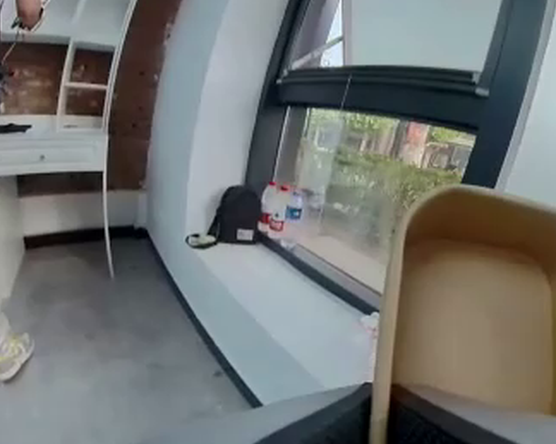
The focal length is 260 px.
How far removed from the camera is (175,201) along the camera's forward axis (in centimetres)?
123.2

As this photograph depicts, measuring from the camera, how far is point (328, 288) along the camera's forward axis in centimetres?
86.1

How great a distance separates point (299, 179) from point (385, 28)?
2.353 feet

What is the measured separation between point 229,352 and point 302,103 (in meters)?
0.954

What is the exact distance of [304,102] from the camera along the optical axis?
959 mm

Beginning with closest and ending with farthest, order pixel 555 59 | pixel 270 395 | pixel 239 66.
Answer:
pixel 555 59, pixel 270 395, pixel 239 66

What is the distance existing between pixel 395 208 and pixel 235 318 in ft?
2.004

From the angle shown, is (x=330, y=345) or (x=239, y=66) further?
(x=239, y=66)

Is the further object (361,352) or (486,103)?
(361,352)

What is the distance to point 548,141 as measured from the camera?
1.208ft

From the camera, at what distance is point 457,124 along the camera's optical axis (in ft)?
1.659

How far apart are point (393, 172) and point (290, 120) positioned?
57.1 cm

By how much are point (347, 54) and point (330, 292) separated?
106.4 cm

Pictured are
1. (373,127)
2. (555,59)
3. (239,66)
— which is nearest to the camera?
(555,59)

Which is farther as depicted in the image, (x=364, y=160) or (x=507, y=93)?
(x=364, y=160)

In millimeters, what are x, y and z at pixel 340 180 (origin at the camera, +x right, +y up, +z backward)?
(230, 161, -973)

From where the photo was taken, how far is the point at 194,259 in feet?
3.482

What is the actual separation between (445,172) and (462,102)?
210mm

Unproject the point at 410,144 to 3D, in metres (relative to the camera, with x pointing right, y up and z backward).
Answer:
(0.391, 0.254, -0.718)

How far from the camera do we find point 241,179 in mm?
1189

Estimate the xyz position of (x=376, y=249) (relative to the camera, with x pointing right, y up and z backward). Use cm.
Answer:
(32.8, -9.0, -82.8)

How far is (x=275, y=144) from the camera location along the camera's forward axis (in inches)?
46.53

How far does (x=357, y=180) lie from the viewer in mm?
904
